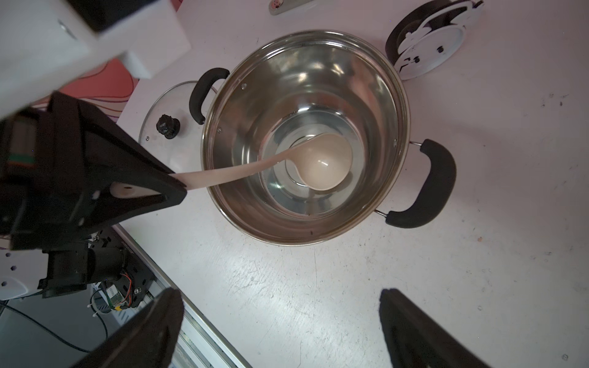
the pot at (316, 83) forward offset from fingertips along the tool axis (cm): 30
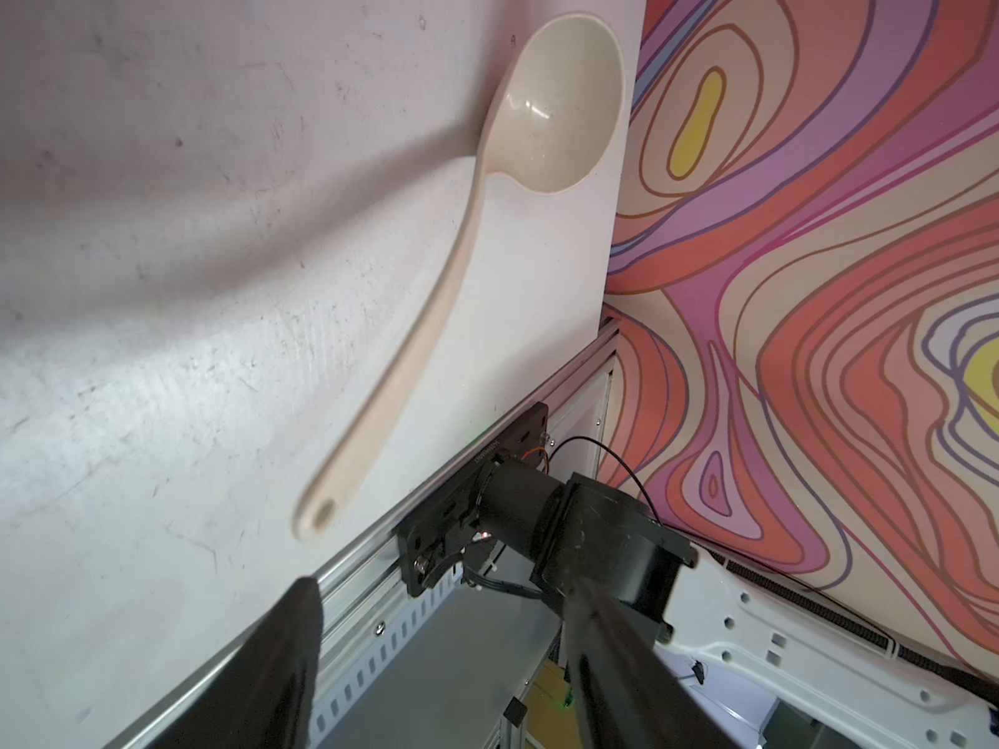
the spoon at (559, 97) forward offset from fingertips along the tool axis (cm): 26
